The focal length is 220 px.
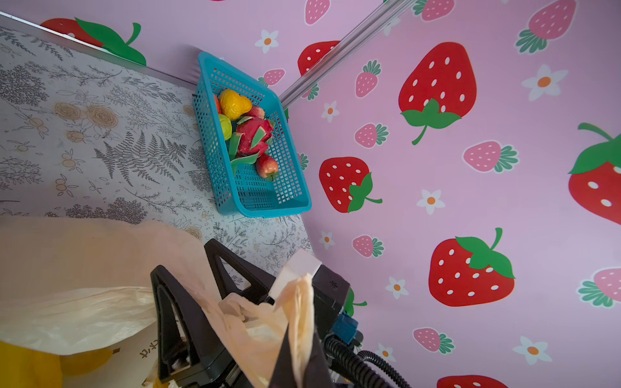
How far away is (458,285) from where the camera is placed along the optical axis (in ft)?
1.851

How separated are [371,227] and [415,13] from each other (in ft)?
1.792

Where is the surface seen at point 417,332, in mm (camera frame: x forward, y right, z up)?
(631, 340, -350)

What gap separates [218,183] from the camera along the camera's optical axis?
464 millimetres

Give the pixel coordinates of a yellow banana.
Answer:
(83,361)

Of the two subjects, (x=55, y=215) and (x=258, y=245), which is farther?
(x=258, y=245)

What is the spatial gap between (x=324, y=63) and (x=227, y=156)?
1.547ft

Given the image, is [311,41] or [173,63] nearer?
[173,63]

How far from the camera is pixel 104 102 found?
37.6 cm

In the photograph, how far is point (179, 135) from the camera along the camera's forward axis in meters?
0.470

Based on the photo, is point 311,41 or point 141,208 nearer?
point 141,208

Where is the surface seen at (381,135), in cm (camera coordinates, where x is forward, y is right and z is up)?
(63.0, 23.3, 18.4)

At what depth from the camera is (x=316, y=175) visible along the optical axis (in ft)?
2.490

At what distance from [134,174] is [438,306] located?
768 mm

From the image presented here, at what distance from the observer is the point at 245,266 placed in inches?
8.46

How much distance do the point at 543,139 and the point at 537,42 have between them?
7.28 inches

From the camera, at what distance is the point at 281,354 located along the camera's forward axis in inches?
2.76

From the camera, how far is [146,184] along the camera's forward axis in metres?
0.387
